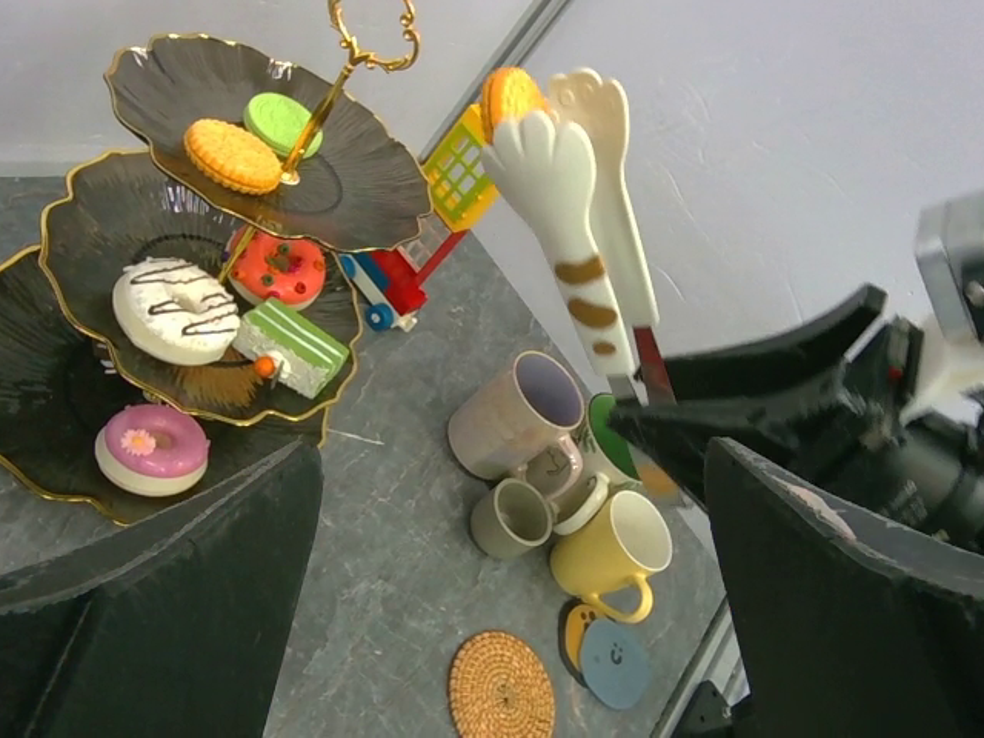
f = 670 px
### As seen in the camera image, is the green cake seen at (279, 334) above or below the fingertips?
Above.

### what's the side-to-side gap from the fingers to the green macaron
5.4 inches left.

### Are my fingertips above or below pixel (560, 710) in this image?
Above.

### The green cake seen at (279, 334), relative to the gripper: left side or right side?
Left.

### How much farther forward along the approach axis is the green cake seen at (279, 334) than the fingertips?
Around 8.2 inches.

